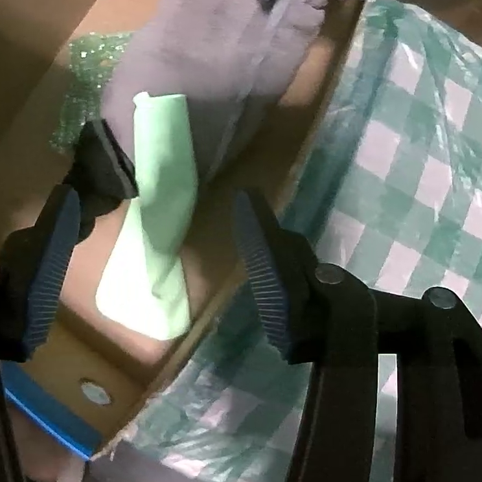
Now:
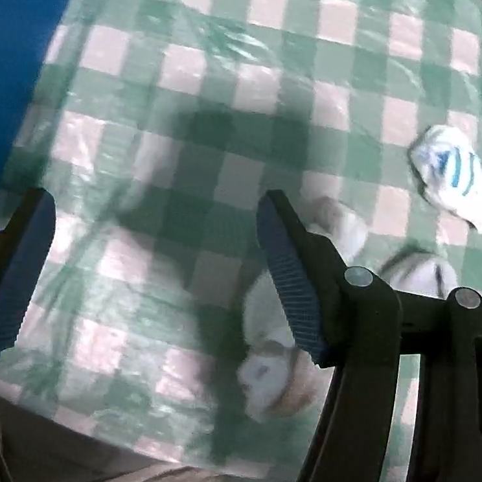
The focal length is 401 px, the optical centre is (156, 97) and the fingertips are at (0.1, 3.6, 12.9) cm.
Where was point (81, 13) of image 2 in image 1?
[354, 98]
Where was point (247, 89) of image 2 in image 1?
[475, 214]
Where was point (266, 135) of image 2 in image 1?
[476, 258]
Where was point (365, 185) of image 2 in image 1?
out of view
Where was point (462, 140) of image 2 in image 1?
out of view
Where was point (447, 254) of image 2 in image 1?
out of view
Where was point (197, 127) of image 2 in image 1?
[433, 242]
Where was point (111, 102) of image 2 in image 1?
[374, 207]
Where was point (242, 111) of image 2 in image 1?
[467, 232]
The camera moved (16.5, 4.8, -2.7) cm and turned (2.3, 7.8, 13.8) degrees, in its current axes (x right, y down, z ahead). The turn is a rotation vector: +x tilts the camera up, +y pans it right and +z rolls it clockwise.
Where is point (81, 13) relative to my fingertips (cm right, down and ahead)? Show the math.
Same point in image 1: (354, 98)
Lens distortion: too large to triangulate
Depth by eye ≈ 31.4 cm
Right of the camera ≈ -6.0 cm
Down from the camera ≈ -6.7 cm
From the fingertips = (right, down, depth) − fingertips = (-6.0, -6.7, 31.4) − (0.1, 3.6, 12.9) = (-6.1, -10.3, 18.5) cm
Between the fingers? no
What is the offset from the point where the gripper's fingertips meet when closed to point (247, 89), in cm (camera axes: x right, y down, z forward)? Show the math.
Same point in image 1: (475, 214)
Lens distortion: too large to triangulate
Depth by eye ≈ 28.4 cm
Right of the camera ≈ 6.6 cm
Down from the camera ≈ -0.5 cm
From the fingertips = (right, down, depth) − fingertips = (6.6, -0.5, 28.4) − (0.1, 3.6, 12.9) = (6.5, -4.1, 15.5) cm
Between the fingers? no
